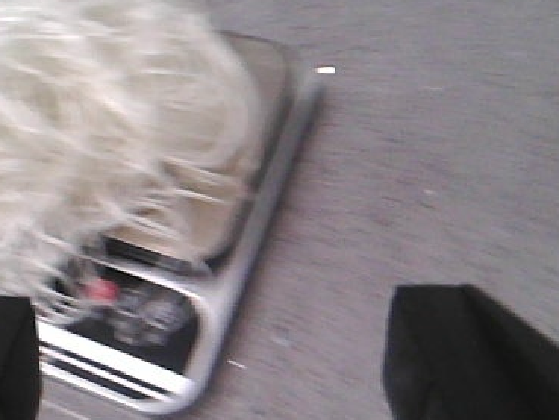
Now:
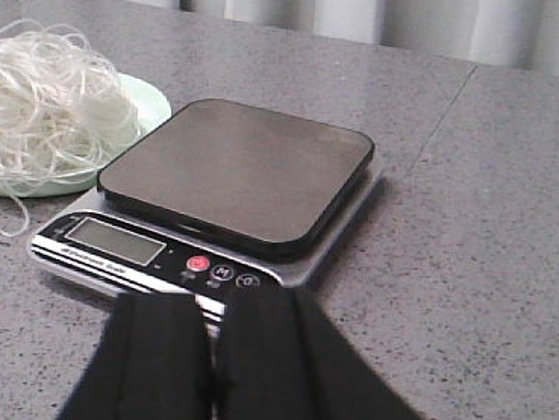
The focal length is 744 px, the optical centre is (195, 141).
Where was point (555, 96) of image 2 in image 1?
out of view
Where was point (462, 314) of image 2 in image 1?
hidden
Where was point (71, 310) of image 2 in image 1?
out of view
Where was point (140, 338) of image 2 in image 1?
on the gripper
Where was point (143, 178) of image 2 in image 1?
hidden
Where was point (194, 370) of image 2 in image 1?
on the gripper
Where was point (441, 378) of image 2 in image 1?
hidden
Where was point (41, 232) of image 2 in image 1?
out of view
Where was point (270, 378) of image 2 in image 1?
on the gripper
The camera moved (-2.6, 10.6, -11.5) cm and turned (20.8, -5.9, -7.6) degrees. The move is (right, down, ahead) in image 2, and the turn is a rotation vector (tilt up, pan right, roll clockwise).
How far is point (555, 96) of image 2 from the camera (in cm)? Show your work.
In image 1: out of view, so can't triangulate
Depth by eye ≈ 63.3 cm
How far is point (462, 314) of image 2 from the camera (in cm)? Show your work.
In image 1: hidden, so can't triangulate
Depth by eye ≈ 39.2 cm
